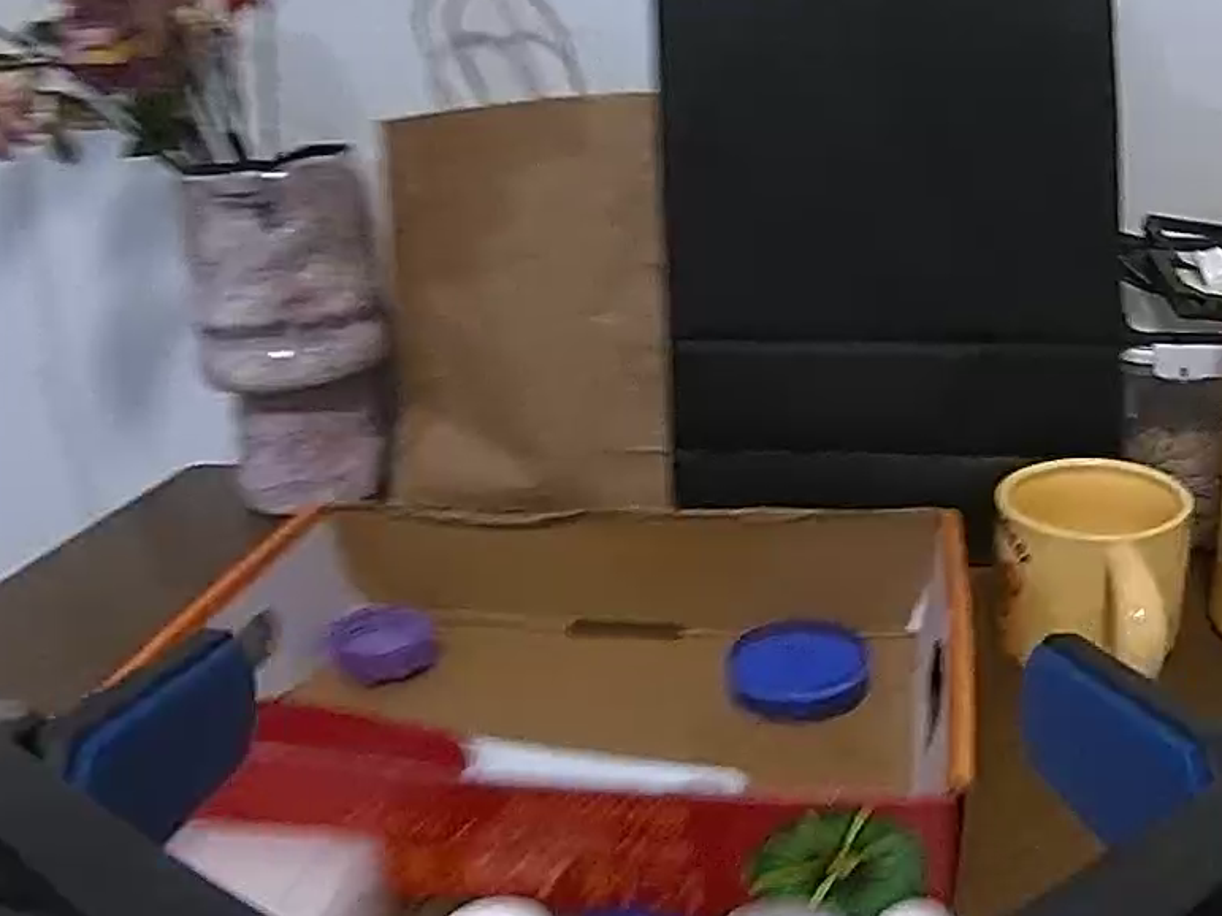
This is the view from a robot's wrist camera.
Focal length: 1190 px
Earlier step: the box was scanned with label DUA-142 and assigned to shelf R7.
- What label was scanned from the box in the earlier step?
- DUA-142
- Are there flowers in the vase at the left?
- Yes, there are flowers.
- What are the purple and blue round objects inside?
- An open cardboard box
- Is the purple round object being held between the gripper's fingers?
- No, it isn't held.
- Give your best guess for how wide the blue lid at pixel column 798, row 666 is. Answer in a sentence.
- That'd be about 0.067 m.
